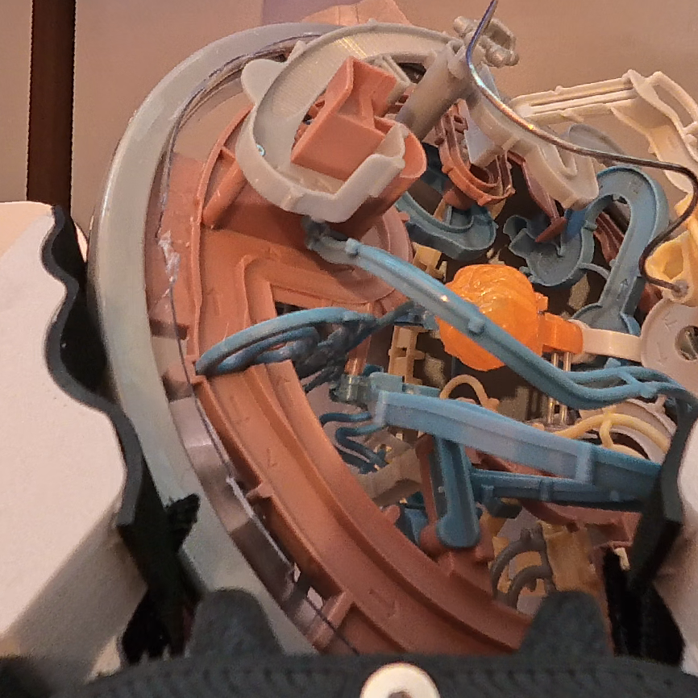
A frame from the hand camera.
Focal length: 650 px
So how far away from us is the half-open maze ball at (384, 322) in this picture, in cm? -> It's 13.5 centimeters away.
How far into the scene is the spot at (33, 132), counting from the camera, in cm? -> 29.0 centimeters.
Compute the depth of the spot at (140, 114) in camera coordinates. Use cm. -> Estimated at 13.4 centimeters.
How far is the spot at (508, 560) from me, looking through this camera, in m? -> Around 0.125 meters.
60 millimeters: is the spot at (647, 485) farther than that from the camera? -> Yes
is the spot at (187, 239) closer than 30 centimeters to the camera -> Yes
